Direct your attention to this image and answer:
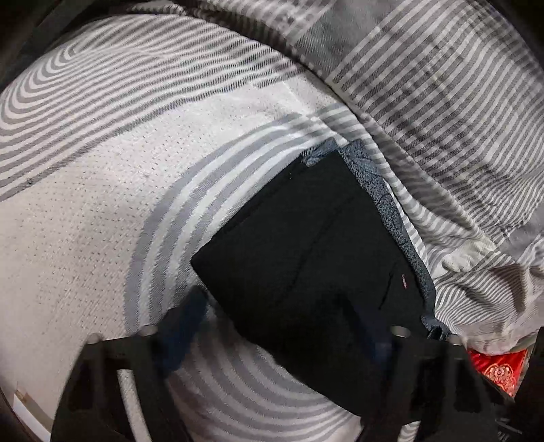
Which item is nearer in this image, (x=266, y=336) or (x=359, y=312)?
(x=359, y=312)

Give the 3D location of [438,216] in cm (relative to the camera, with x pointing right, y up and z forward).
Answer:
(24.1, 2.2, 23.9)

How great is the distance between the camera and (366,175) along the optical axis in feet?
0.556

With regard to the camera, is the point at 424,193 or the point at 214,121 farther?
the point at 424,193

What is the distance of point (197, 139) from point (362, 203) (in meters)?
0.137

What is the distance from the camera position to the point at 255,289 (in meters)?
0.110

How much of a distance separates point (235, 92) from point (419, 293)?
290mm

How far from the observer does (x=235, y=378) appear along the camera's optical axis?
108mm

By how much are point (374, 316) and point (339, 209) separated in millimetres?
84

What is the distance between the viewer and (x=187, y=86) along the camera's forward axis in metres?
0.140

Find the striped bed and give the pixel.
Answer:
(85,221)

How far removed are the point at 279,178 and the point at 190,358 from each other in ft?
0.443

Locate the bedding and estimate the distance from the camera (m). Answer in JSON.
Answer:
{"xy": [102, 190], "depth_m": 0.094}

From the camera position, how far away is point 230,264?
0.109 m

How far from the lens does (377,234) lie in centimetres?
16.5

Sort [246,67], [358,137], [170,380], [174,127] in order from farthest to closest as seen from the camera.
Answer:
[358,137], [246,67], [174,127], [170,380]

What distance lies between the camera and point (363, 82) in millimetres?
171

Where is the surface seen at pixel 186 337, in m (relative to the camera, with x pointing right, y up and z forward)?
(-0.040, -0.049, 0.083)

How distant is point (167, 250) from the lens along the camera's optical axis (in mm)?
108
